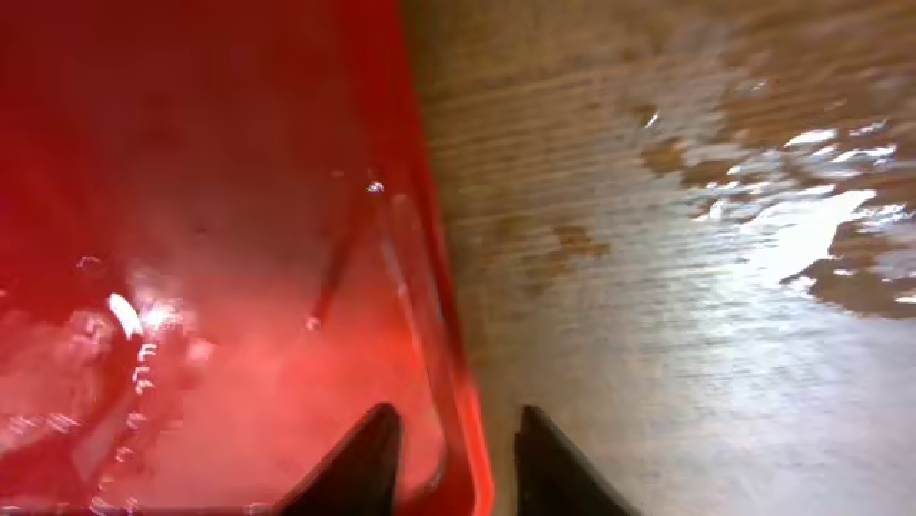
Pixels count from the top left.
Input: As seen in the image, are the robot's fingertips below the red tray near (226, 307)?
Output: yes
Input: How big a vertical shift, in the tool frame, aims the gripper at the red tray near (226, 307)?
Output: 0.4 cm up
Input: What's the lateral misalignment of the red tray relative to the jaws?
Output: 6.4 cm to the left
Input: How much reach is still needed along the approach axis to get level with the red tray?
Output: 3.9 cm
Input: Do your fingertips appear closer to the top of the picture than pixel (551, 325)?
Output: no
